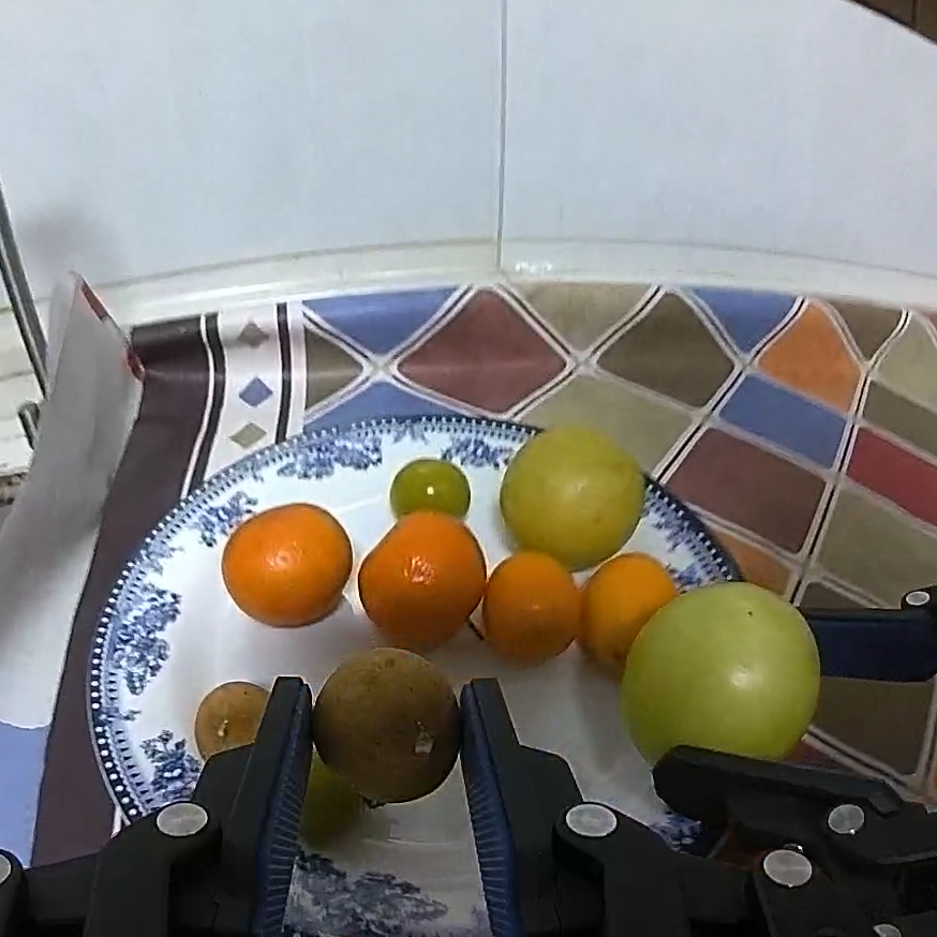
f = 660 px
The small fruit at (287,559) measures 42 mm across.
The yellow-green fruit at (574,486) sits 208 mm from the camera.
The breadth of the brownish round fruit at (383,709) is about 27 mm.
Of the brownish round fruit at (383,709) and the blue-patterned plate, the camera is closer to the brownish round fruit.
The z-distance from the camera to the small fruit at (287,559) is 200 mm.
